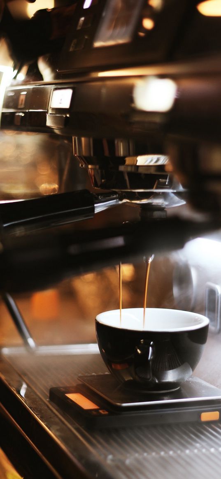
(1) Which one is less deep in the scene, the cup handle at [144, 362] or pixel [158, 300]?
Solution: The cup handle at [144, 362] is nearer the lens.
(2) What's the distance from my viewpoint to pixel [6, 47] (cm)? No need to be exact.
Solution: Roughly 92 centimeters from the viewpoint.
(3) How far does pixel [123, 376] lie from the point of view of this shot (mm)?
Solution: Approximately 727 millimeters.
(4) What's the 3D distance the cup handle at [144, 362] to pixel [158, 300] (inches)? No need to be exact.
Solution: Close to 11 inches.
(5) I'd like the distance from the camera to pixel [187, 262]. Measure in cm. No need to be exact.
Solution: About 95 centimeters.
